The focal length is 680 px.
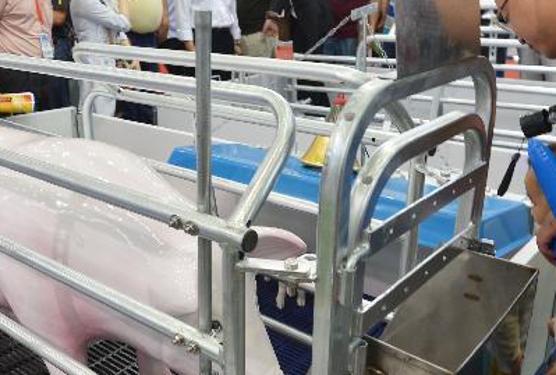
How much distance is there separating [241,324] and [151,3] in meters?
4.67

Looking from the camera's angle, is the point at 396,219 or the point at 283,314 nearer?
the point at 396,219

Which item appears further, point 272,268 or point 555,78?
point 555,78

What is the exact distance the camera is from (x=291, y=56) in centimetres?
461

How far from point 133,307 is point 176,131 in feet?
7.01

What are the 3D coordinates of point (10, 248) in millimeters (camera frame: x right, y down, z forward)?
(-679, 156, 1649)

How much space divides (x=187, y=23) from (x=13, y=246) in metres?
4.73

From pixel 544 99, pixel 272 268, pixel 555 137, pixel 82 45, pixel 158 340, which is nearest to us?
pixel 272 268

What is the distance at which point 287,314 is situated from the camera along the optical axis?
3.01 meters

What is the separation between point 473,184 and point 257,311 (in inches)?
23.8

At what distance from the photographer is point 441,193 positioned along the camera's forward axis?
1541 mm

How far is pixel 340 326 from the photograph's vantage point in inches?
48.3

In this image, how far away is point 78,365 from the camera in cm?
155

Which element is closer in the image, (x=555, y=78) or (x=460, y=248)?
(x=460, y=248)

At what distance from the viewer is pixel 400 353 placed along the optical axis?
4.35 ft

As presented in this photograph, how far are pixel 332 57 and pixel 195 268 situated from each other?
3.51 m

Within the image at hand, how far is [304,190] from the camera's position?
301 cm

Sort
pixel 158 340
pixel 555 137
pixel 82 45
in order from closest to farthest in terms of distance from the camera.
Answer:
pixel 158 340
pixel 82 45
pixel 555 137

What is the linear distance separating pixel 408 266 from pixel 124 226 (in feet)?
2.69

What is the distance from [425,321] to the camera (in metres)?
1.56

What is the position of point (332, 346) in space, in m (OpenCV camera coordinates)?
(0.09, 0.28, 1.22)

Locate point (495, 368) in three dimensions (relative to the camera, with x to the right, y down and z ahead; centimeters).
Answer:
(46, 40, 161)

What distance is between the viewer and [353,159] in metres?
1.19
